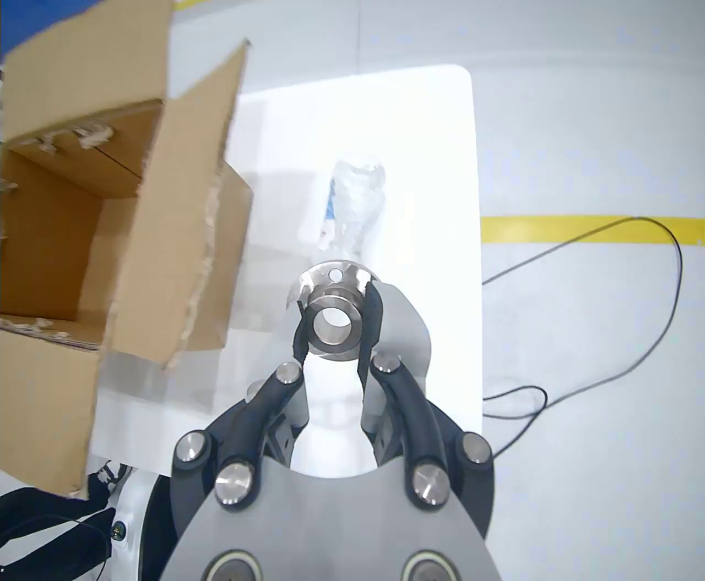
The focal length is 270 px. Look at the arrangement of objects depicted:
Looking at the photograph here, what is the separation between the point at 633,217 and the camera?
2.645 feet

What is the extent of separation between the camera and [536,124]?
0.936 metres

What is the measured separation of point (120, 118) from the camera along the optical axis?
0.262 m

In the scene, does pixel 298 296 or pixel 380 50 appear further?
pixel 380 50

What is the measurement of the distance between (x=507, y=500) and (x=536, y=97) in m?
1.370

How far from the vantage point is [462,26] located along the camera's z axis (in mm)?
1113

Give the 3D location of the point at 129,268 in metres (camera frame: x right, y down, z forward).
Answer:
(-0.178, -0.014, 0.205)

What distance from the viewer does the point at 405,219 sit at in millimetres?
344

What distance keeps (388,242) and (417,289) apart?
0.231 feet

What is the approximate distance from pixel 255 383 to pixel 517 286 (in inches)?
36.43

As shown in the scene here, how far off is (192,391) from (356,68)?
4.707 feet

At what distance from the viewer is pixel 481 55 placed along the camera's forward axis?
105.9cm

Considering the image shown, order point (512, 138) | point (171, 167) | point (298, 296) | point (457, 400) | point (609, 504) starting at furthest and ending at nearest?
point (512, 138), point (609, 504), point (457, 400), point (171, 167), point (298, 296)

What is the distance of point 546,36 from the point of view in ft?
3.346

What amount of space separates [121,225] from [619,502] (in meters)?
1.349

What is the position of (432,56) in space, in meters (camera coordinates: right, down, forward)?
(0.347, -1.007, 1.108)

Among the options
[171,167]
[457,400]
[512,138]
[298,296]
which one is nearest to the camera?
[298,296]

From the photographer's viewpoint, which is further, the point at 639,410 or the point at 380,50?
the point at 380,50

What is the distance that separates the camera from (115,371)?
38.3 centimetres

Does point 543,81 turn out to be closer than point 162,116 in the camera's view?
No

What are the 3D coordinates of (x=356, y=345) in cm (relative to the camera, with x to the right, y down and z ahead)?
(0.2, 2.9, 13.0)

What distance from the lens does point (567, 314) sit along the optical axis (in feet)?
2.585

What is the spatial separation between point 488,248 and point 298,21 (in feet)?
5.191
